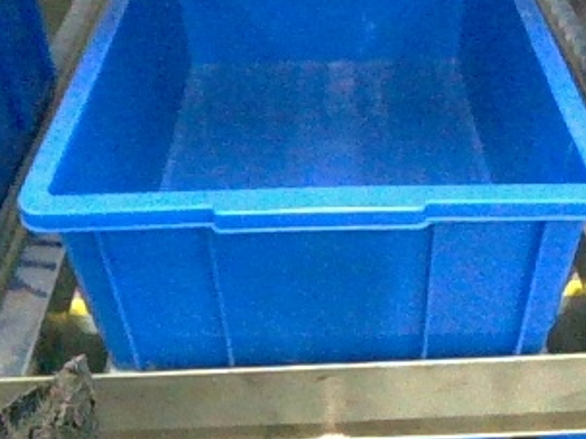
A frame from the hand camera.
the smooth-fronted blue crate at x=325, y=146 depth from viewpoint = 30 in
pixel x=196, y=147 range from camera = 31 in
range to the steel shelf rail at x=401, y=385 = 21 in
